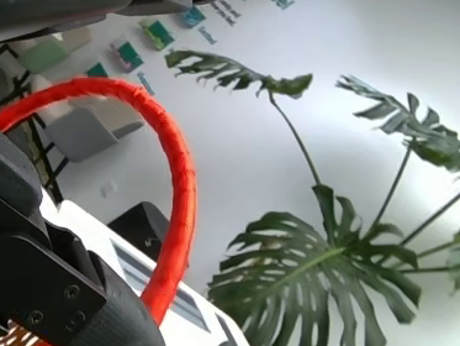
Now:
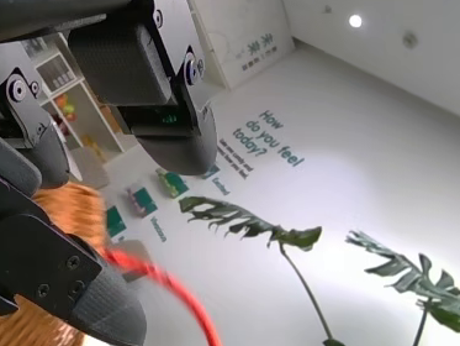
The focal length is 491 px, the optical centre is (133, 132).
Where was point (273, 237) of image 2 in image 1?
[262, 87]
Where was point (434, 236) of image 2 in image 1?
[424, 76]
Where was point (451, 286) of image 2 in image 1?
[437, 123]
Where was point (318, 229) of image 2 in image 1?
[309, 76]
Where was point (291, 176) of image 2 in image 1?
[280, 20]
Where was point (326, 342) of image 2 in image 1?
[314, 188]
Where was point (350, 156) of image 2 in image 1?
out of view
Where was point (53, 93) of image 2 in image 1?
out of view
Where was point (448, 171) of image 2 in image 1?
[443, 5]
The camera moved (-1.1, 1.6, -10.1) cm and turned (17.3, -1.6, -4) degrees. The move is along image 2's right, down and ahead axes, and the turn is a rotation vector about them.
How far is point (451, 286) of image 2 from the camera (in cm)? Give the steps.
In image 1: (437, 123)
Lens distortion: too large to triangulate
Estimated depth: about 204.0 cm
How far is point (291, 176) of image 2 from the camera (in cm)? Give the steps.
In image 1: (280, 20)
Lens distortion: small
Without the rotation = (280, 20) rotated by (-17.3, 1.6, 4) degrees = (294, 181)
Disparity in y = 181 - 176 = 5 px, too small to triangulate
Estimated depth: about 343.7 cm
